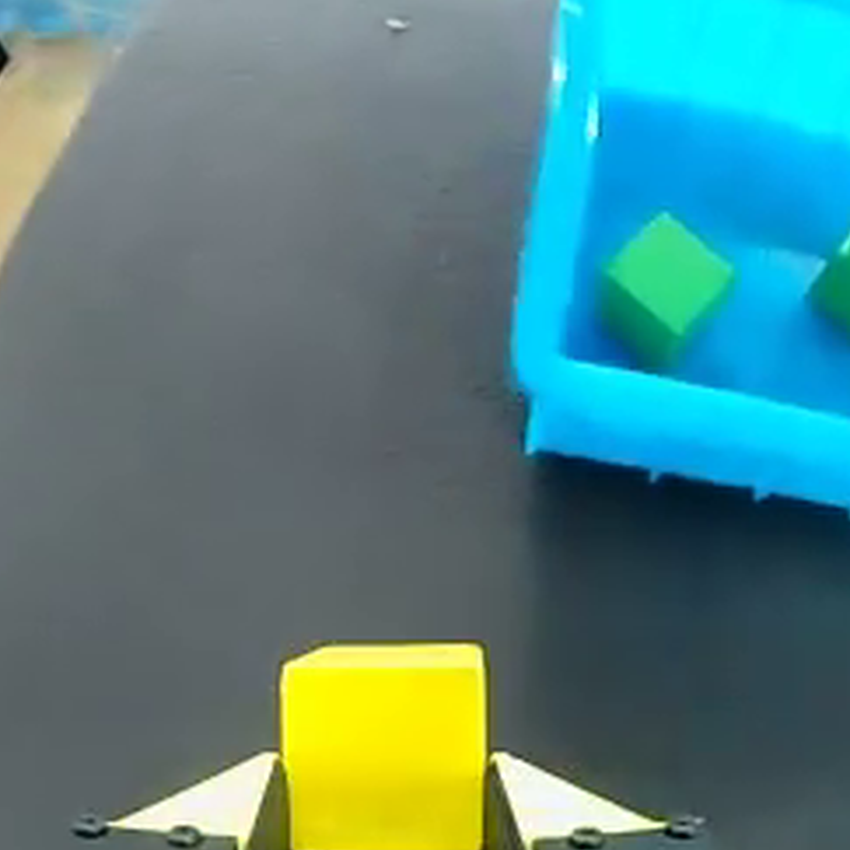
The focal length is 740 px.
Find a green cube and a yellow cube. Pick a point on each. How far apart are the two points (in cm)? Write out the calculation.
Green cube: at (666, 281), depth ≈ 19.4 cm
Yellow cube: at (386, 725), depth ≈ 10.5 cm
Offset across the image ≈ 12.3 cm
Depth offset = 19.4 - 10.5 = 8.9 cm
Distance = sqrt(offset across the image^2 + depth offset^2) = sqrt(12.3^2 + 8.9^2) = 15.2 cm
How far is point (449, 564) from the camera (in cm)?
21.8
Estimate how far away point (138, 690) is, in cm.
22.1
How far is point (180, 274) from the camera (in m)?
0.26
